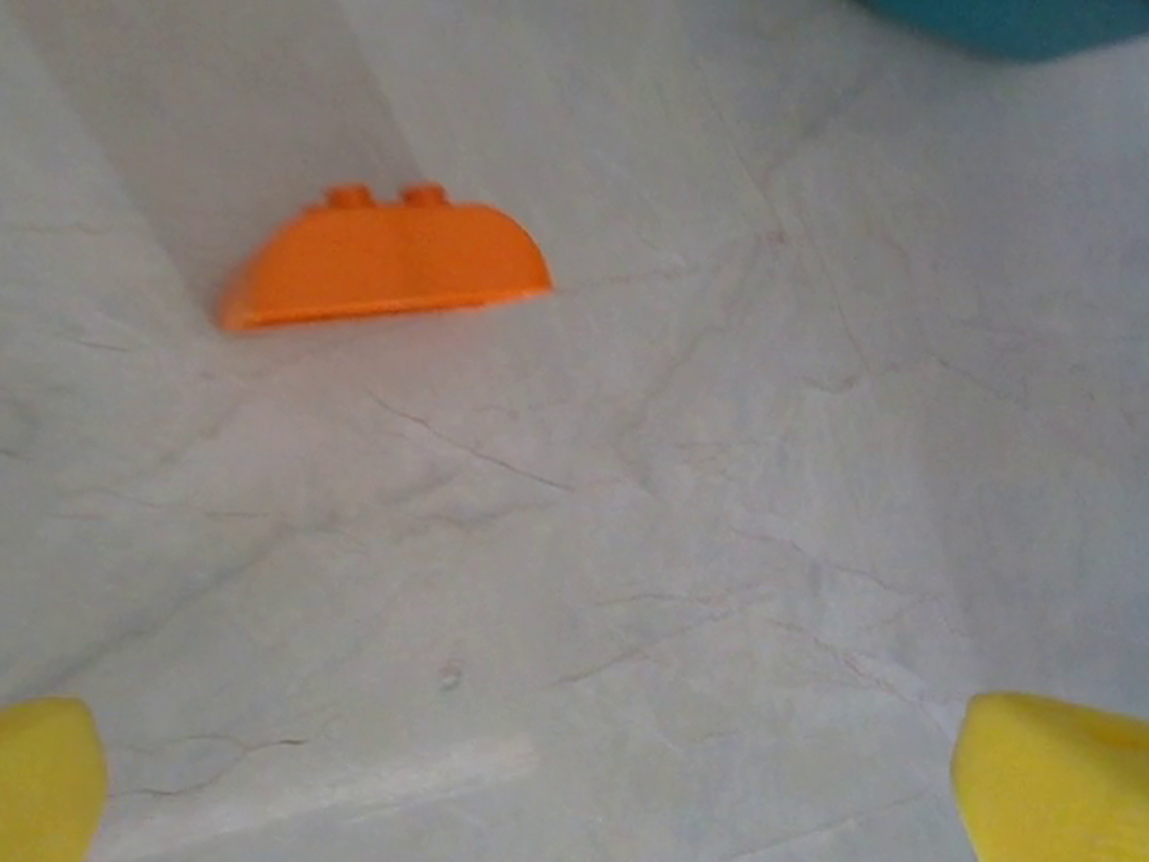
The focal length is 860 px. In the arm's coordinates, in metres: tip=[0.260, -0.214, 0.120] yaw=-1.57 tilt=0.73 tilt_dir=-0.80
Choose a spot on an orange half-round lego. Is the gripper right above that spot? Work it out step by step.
Orange half-round lego: at (385, 261)
Where the gripper would land: (258, 599)
Offset right in the image: about 0.014 m
Offset up in the image: about 0.067 m
Image right, in the arm's axes = (cos(yaw), sin(yaw)) = (cos(-1.57), sin(-1.57)) = (0.001, -1.000)
Image up, in the arm's axes = (-sin(yaw), cos(yaw)) = (1.000, 0.001)
Move = offset right * image right + offset up * image up = 0.014 * (0.001, -1.000) + 0.067 * (1.000, 0.001) = (0.067, -0.014) m
Target = tip + move = (0.260, -0.214) + (0.067, -0.014) = (0.327, -0.228) m
Length of the move = sqrt(0.067^2 + (-0.014)^2) = 0.068 m
Lined up (within 0.02 m)? 0.068 >= 0.02, so no
